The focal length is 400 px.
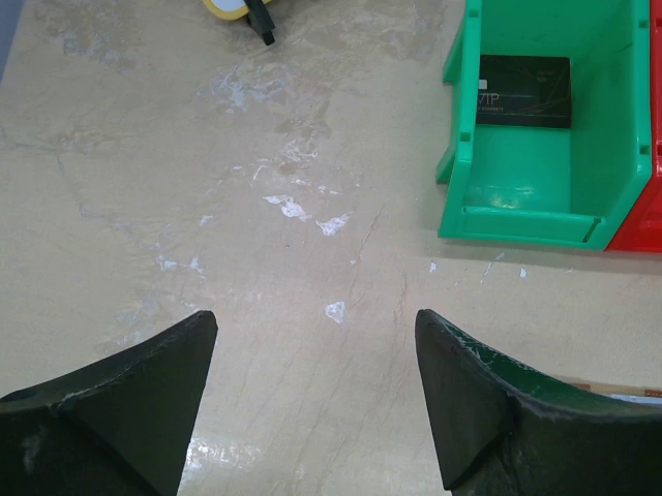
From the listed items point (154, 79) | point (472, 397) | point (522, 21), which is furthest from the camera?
point (154, 79)

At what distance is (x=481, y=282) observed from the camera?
1.043ft

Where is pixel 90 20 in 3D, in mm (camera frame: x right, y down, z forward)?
(-231, -218, 373)

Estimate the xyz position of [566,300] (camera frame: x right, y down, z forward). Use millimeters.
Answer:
(180, 38, 312)

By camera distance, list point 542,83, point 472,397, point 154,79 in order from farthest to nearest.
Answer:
1. point 154,79
2. point 542,83
3. point 472,397

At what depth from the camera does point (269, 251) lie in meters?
0.330

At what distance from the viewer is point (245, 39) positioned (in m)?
0.362

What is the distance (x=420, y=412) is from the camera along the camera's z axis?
305 mm

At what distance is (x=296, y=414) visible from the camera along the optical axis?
1.016ft

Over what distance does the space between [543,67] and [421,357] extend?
312 millimetres

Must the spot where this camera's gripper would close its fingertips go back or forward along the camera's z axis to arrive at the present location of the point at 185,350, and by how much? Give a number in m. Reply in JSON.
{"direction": "back", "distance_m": 0.033}

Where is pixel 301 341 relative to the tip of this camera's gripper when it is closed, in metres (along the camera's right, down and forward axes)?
(-0.019, 0.046, 0.170)

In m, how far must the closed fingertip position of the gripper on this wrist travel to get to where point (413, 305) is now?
0.184

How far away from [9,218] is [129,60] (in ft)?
0.576

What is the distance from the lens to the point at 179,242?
0.335 meters

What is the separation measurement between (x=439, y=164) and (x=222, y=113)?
19.1 centimetres

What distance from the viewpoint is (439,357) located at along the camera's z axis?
0.382ft

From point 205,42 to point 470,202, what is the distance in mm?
276

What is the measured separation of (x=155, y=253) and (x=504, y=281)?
285mm

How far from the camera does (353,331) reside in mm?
317

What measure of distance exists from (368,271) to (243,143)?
0.505 ft

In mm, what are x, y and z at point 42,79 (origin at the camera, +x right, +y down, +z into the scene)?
(-270, -159, 366)

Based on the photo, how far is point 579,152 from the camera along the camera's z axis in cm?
31.7

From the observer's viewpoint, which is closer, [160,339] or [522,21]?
[160,339]

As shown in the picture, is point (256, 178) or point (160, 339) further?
point (256, 178)

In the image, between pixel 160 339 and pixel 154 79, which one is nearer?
pixel 160 339

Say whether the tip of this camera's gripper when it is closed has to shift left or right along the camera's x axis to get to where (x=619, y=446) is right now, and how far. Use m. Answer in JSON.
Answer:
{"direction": "right", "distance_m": 0.042}
